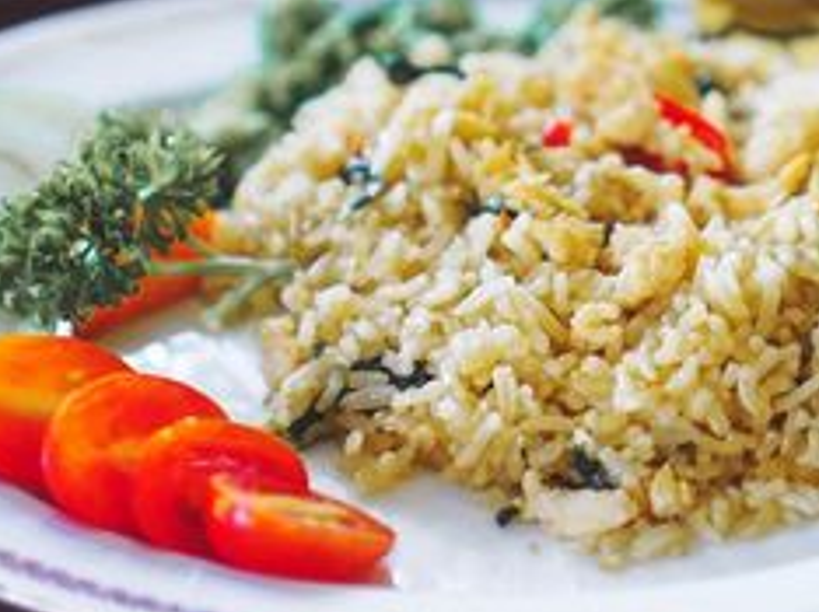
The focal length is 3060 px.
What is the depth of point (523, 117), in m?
0.564
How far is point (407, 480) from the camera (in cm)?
50.9
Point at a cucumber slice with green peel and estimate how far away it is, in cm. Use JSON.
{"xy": [8, 124], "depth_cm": 59.0}
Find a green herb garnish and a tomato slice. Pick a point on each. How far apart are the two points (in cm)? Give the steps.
Green herb garnish: pixel (106, 225), depth ≈ 53.0 cm
Tomato slice: pixel (295, 533), depth ≈ 46.0 cm
Gap across the image ≈ 6.1 cm
Depth gap = 53.0 - 46.0 = 7.0 cm
Distance = sqrt(gap across the image^2 + depth gap^2) = sqrt(6.1^2 + 7.0^2) = 9.3 cm
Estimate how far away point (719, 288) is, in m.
0.511
